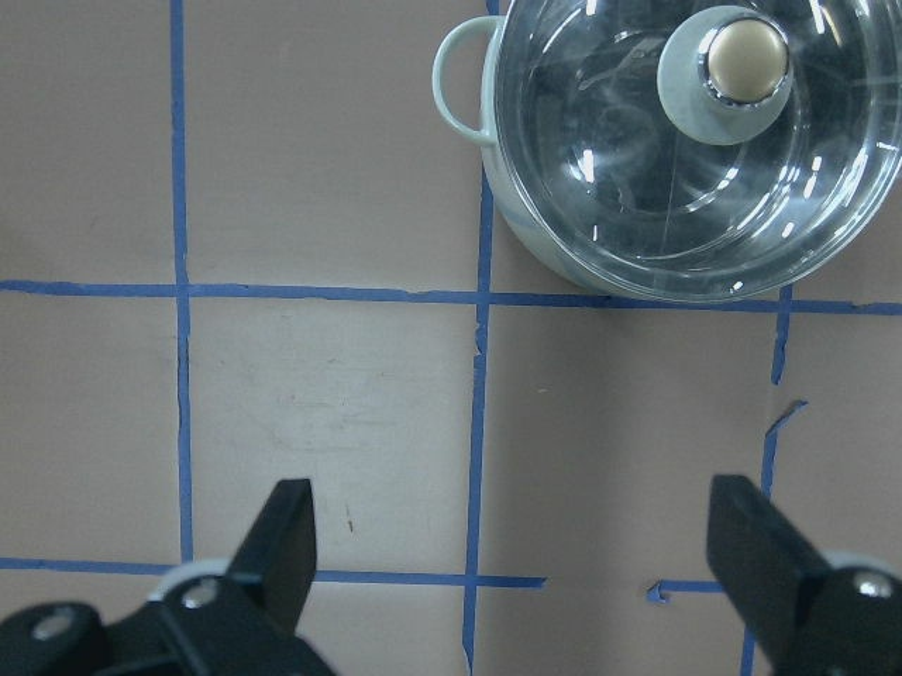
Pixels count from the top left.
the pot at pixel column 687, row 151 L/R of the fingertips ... Right.
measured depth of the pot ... 44.1 cm.
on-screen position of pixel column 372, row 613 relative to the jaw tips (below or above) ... Below.
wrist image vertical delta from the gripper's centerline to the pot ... 10.1 cm up.
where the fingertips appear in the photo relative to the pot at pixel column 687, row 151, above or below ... Below.
